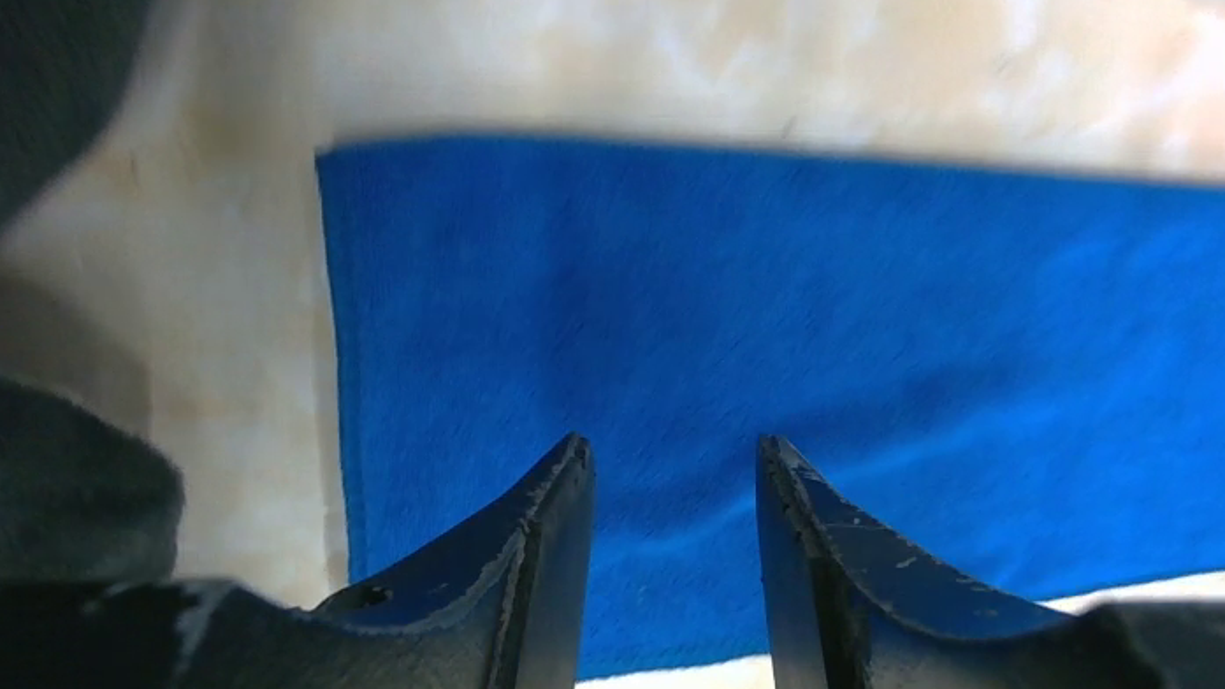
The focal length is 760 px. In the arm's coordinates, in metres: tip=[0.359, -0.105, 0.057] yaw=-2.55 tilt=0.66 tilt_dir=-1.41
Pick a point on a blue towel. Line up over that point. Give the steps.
Blue towel: pixel (1078, 366)
Spot straight below the gripper: (619, 389)
Error right in the image ≈ 0.148 m
Error up in the image ≈ -0.008 m (as if seen from straight overhead; perspective puts the point's pixel above the landing spot)
Image right, in the arm's axes = (cos(yaw), sin(yaw)) = (cos(-2.55), sin(-2.55)) = (-0.830, -0.558)
Image up, in the arm's axes = (-sin(yaw), cos(yaw)) = (0.558, -0.830)
Move = error right · image right + error up · image up = 0.148 · (-0.830, -0.558) + (-0.008) · (0.558, -0.830) = (-0.127, -0.076) m
Target = tip + move = (0.359, -0.105) + (-0.127, -0.076) = (0.232, -0.181) m
Length of the move = √((-0.127)² + (-0.076)²) = 0.148 m
Lined up already (within 0.02 m)? 0.148 ≥ 0.02, so no
